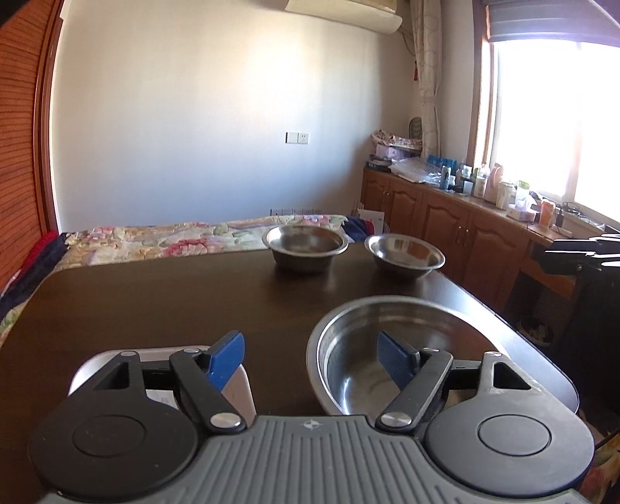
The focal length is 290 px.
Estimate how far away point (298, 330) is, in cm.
31.3
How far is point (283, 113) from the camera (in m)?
1.883
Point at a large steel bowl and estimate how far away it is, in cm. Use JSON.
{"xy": [306, 254], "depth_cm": 39.7}
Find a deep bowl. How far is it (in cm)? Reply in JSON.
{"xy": [399, 254], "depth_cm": 48.1}
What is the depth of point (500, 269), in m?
1.162
